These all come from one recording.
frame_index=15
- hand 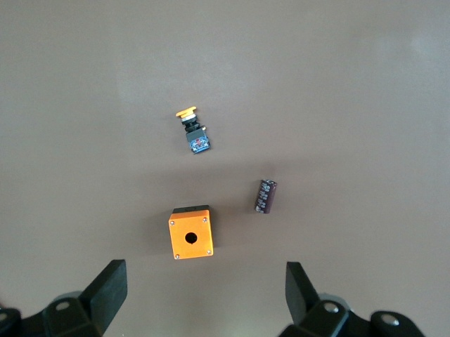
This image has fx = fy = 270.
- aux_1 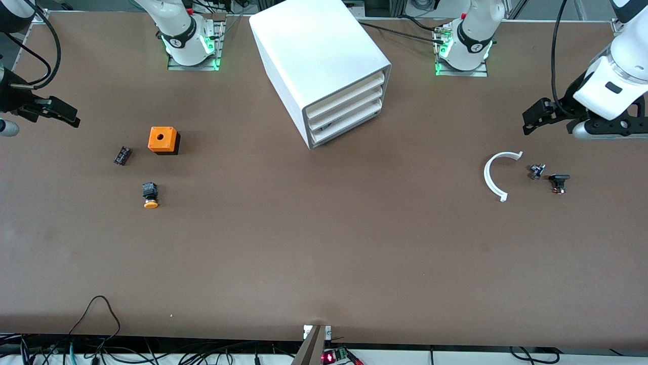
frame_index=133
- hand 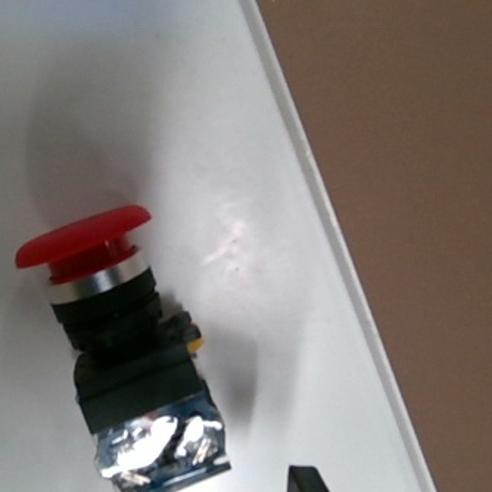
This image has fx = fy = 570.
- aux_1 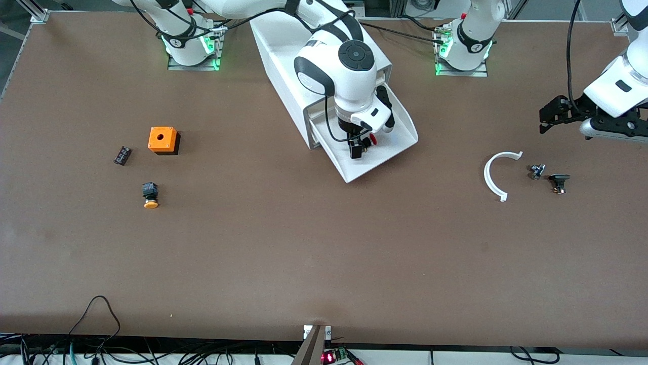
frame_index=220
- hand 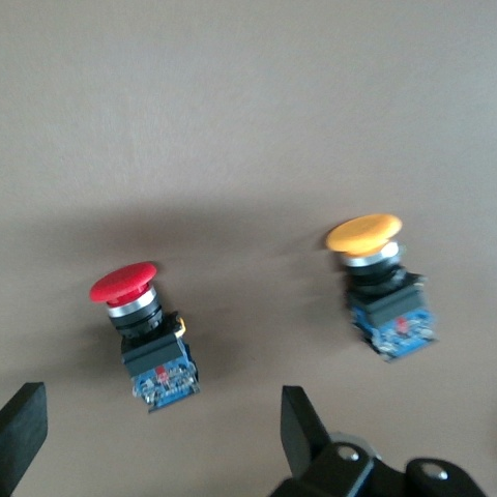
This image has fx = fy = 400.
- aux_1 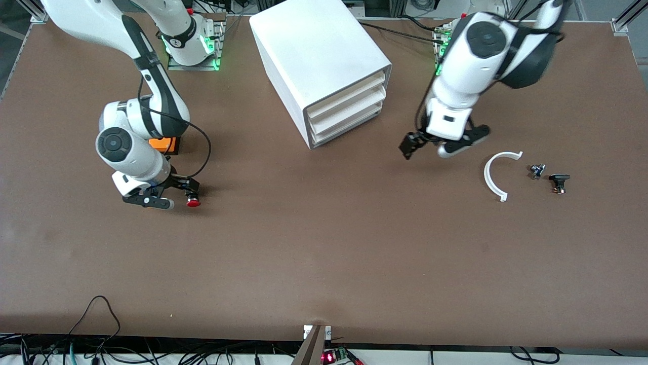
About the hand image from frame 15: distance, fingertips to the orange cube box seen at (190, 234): 34.0 cm
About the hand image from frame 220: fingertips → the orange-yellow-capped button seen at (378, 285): 13.6 cm
